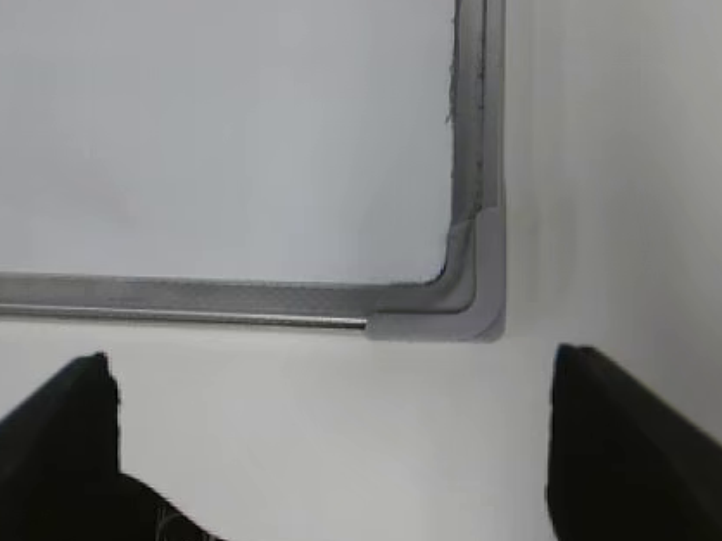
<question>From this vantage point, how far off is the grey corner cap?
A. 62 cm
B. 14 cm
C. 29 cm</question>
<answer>C</answer>
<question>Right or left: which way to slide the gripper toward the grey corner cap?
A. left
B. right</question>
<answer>B</answer>
